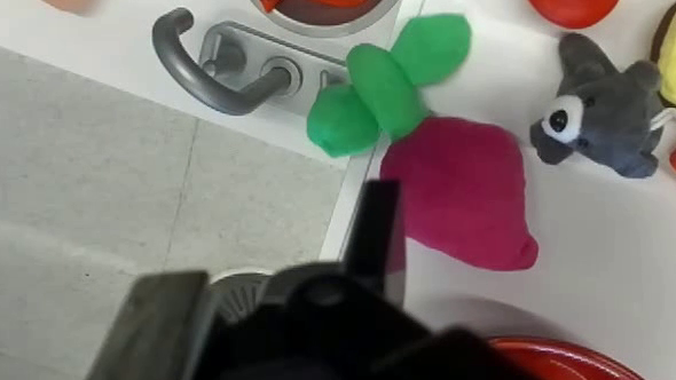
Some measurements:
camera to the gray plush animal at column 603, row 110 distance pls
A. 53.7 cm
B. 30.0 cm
B
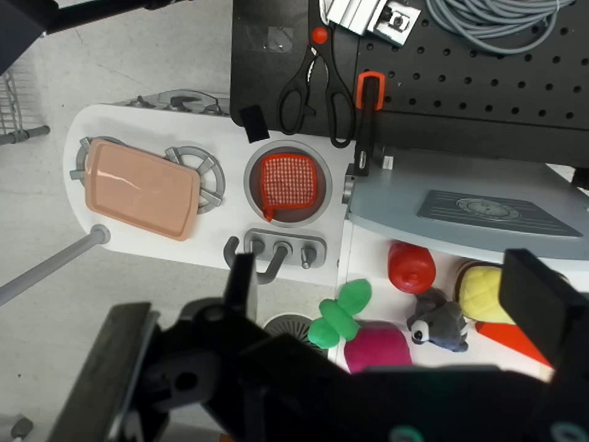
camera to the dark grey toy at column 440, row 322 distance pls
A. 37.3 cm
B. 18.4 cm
A
